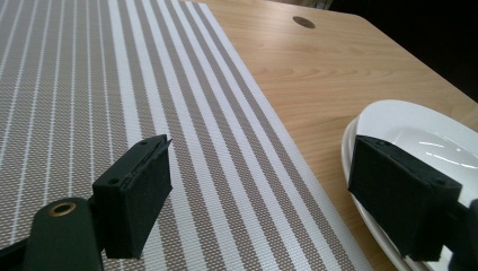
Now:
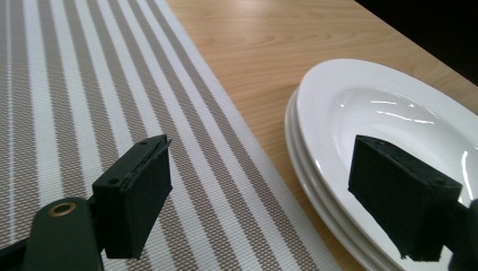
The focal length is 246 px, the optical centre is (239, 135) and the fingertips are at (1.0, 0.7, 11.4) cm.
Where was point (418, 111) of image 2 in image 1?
[465, 155]
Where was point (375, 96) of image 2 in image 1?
[424, 137]
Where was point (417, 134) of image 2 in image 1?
[464, 178]
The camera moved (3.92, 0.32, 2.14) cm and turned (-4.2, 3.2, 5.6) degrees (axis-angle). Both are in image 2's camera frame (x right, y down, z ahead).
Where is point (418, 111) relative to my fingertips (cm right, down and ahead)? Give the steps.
Match in image 1: (465, 155)
Lens distortion: small
Without the rotation = (465, 155) rotated by (4.2, -3.2, -5.6) degrees = (441, 116)
Shift in x = 441 - 418 = 23 px
Pixels from centre = 441 - 239 = 202 px
Depth = (focal length × move right - pixels from centre × move ahead) / shift = (246 × 3.92 - 202 × 2.14) / 23 = (964.32 - 432.28) / 23 = 532.04 / 23 = 23.1 cm
Right of the camera ≈ 17.1 cm
Down from the camera ≈ -2.3 cm
Offset = (right, down, depth) - fingertips = (17.1, -2.3, 23.1) - (1.0, 0.7, 11.4) = (16.1, -3.0, 11.7) cm
Between the fingers? no
